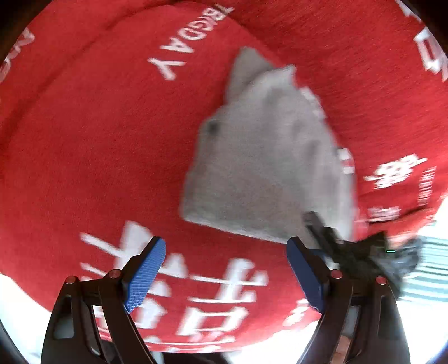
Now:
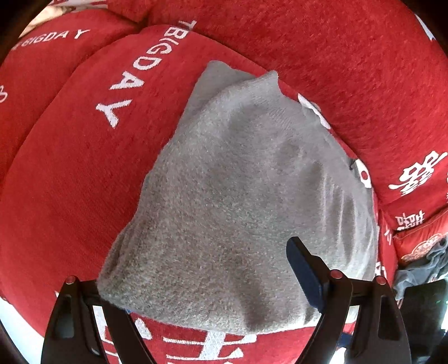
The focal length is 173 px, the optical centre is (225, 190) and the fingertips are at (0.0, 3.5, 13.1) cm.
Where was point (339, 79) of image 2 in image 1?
[342, 81]
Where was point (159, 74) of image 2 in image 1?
[206, 47]
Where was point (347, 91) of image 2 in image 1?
[345, 91]
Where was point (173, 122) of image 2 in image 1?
[220, 88]
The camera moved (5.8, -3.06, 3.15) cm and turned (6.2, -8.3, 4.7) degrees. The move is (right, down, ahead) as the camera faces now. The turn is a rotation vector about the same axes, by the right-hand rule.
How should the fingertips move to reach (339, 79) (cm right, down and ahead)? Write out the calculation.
Same point in image 1: (342, 81)
Lens distortion: too large to triangulate
Depth by eye ≈ 16.4 cm
Right of the camera ≈ 16.0 cm
Down from the camera ≈ -15.6 cm
From the fingertips = (right, down, depth) − fingertips = (16.0, -15.6, 16.4) − (0.0, 3.5, 13.1) = (16.0, -19.1, 3.3) cm
Between the fingers? no
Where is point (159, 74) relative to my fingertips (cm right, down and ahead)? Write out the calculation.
Same point in image 1: (206, 47)
Lens distortion: too large to triangulate
Depth by eye ≈ 14.6 cm
Right of the camera ≈ -7.1 cm
Down from the camera ≈ -12.4 cm
From the fingertips = (right, down, depth) − fingertips = (-7.1, -12.4, 14.6) − (0.0, 3.5, 13.1) = (-7.1, -15.9, 1.5) cm
Between the fingers? no
